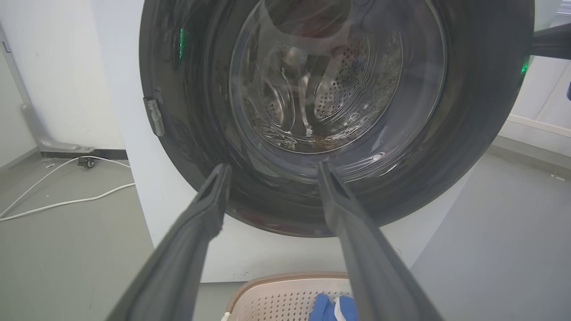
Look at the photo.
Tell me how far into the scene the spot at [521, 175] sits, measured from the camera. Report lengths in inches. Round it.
44 in.
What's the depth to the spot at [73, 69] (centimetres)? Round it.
76 cm.
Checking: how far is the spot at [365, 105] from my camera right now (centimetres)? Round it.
38 cm.
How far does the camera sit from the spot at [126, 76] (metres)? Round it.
0.26 m.
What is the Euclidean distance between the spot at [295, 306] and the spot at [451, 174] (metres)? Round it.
0.38 m.
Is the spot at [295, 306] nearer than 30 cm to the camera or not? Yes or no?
No.
